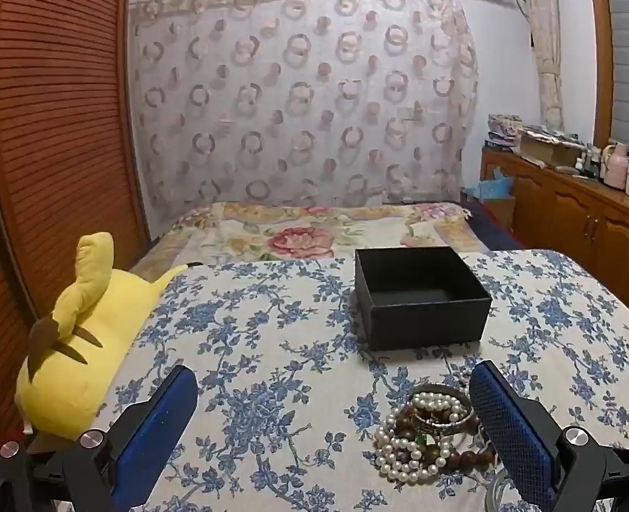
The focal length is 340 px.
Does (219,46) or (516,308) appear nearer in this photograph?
(516,308)

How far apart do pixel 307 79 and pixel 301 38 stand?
287 mm

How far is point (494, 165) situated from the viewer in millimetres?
2038

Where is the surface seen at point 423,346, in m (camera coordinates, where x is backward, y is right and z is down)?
(-0.332, 0.114, 0.094)

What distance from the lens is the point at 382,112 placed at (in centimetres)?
204.8

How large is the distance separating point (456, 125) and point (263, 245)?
1649 mm

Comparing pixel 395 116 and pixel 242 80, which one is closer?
pixel 242 80

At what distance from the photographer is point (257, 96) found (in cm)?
196.3

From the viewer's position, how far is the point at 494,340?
331 millimetres

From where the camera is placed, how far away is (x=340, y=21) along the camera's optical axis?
1778 millimetres

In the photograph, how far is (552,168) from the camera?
1484 mm

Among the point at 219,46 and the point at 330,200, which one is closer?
the point at 219,46

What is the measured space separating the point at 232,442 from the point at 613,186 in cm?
192.7

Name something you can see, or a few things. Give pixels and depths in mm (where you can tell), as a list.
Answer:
- wooden louvred wardrobe [5,145]
- flowered bed [324,227]: 1398 mm
- yellow plush toy [82,337]: 486 mm
- wooden cabinet [610,216]: 1078 mm

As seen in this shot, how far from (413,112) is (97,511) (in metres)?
2.345

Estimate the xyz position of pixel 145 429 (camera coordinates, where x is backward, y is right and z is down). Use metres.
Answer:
(-0.071, -0.044, 0.044)

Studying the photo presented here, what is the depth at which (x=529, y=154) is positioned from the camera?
5.489 feet

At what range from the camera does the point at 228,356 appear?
336 mm
